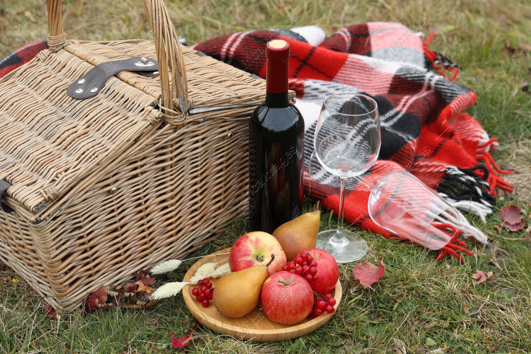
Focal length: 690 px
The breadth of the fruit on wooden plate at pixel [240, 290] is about 6 cm.
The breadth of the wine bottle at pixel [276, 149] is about 8 cm.
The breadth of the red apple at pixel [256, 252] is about 7 cm.
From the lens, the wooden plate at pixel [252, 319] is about 90 cm away.
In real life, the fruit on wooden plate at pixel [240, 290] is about 10 cm long.
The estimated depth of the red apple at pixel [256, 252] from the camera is 92 cm.
